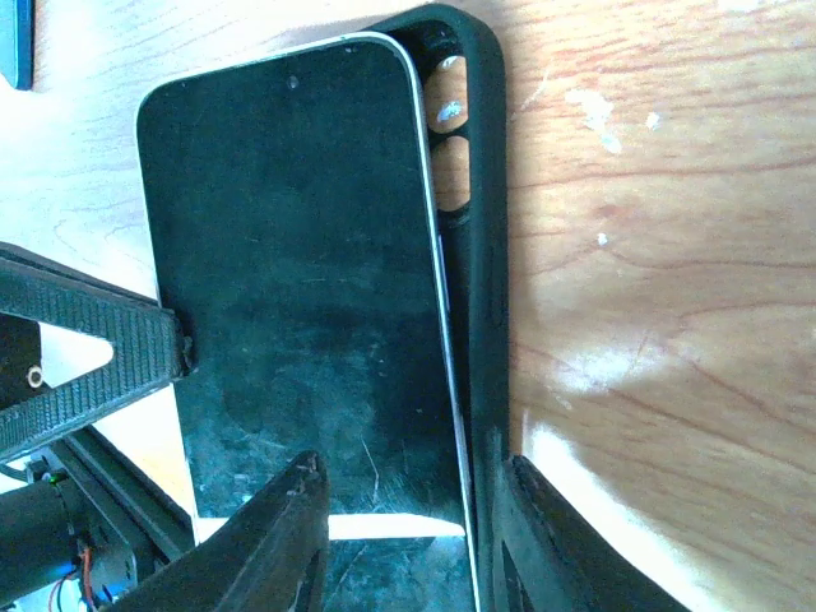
* **finger alignment to the phone case seen at column 435, row 32 (centimetres):** right: 0.3 / up: 7.5
* **end effector to the phone case seen at column 435, row 32 axial (centimetres):** 4.2
